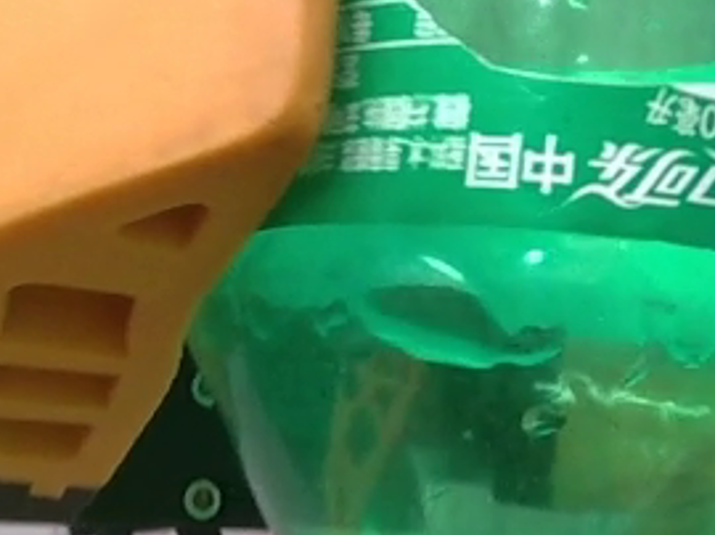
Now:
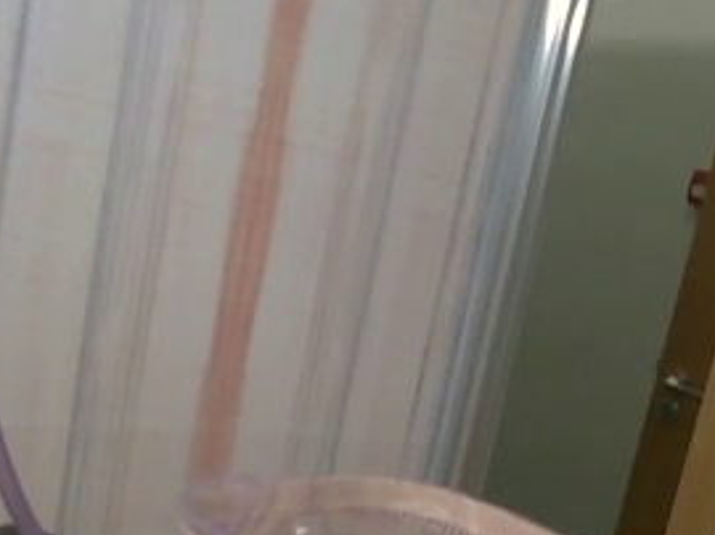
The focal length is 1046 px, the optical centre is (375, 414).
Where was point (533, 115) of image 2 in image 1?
hidden
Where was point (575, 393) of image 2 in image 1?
out of view
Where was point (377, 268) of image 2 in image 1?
hidden
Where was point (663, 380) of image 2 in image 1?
out of view
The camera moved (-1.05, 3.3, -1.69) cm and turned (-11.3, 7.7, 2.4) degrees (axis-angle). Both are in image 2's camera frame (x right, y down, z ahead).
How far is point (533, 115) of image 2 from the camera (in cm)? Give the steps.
Same point in image 1: hidden, so can't triangulate
Depth by eye ≈ 92.0 cm
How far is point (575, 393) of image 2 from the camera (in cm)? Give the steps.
Same point in image 1: out of view, so can't triangulate
Depth by eye ≈ 270.5 cm
